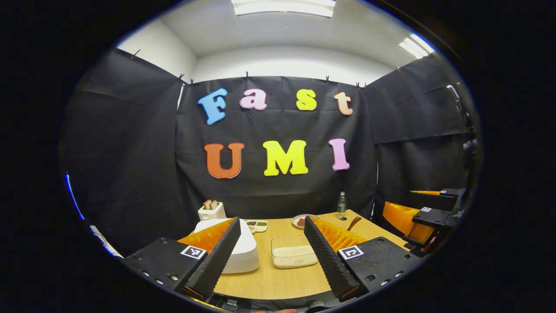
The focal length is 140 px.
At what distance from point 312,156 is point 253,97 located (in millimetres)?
726

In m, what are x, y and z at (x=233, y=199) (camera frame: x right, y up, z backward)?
(-0.324, -0.344, -0.949)

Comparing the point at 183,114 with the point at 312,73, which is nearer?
the point at 183,114

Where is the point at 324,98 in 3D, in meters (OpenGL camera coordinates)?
(0.423, 0.611, -1.078)

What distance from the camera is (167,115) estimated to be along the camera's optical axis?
0.766 metres

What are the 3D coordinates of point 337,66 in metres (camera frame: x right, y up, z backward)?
(0.691, 1.199, -1.129)

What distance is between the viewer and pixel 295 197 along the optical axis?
101.3cm

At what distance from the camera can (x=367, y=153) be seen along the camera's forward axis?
3.247 ft

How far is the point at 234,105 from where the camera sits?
99.9 centimetres

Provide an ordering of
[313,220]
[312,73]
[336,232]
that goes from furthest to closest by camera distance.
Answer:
[312,73]
[313,220]
[336,232]

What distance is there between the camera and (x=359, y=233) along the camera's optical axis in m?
0.553

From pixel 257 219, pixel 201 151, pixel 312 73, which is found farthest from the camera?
pixel 312 73

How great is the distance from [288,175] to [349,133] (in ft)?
2.121

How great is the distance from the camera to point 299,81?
1060 millimetres

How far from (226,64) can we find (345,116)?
1281 mm

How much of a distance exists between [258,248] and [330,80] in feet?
5.342

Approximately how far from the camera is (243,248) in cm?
31.9

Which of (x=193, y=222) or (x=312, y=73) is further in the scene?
(x=312, y=73)

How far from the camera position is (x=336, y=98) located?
1.062 m

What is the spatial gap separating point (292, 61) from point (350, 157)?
4.062 ft

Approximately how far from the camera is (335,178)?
3.378ft

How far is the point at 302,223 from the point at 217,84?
1.384m

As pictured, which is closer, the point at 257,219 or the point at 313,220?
the point at 313,220
